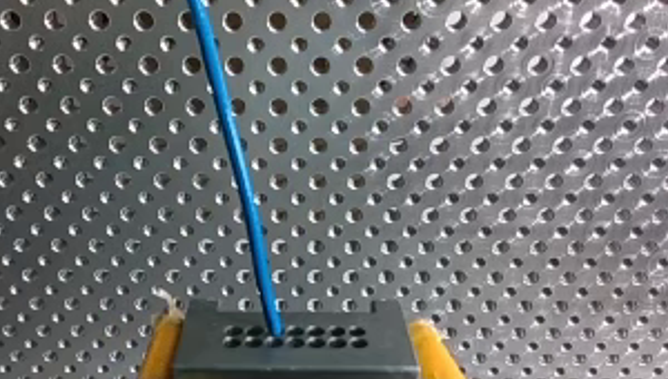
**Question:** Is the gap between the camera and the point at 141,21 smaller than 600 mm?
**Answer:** yes

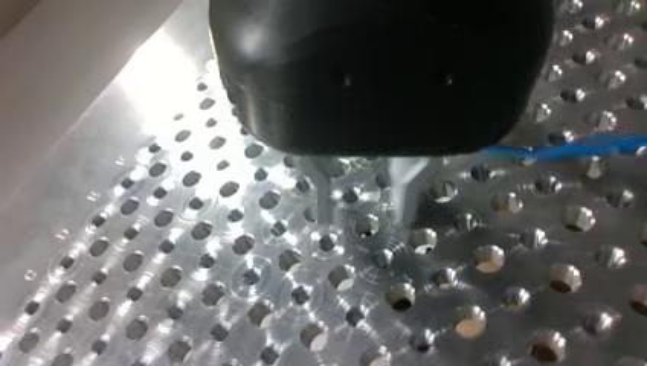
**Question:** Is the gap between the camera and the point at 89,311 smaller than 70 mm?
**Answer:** no

